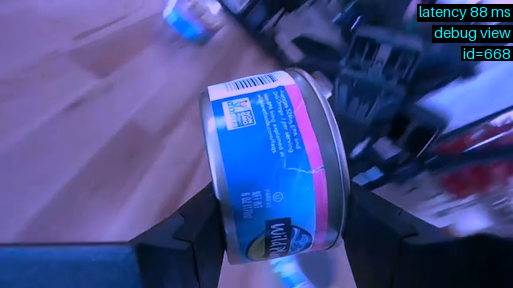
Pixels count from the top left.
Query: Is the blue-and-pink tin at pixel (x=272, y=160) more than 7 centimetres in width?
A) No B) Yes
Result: A
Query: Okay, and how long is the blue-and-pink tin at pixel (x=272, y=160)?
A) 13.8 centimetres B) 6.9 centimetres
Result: B
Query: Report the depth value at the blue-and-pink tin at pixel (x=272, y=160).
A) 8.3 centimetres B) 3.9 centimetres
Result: A
